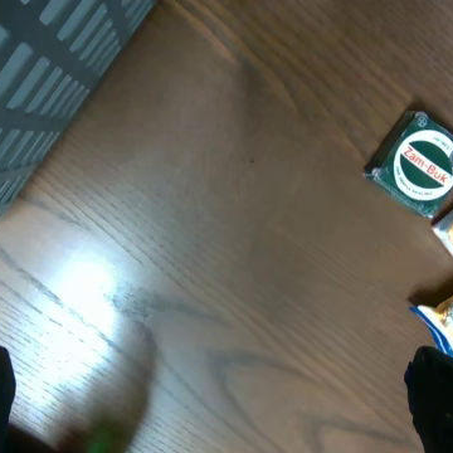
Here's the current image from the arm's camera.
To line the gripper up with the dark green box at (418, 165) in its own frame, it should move 17 centimetres to the right and 3 centimetres down.
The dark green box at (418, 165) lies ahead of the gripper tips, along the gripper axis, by 25 centimetres.
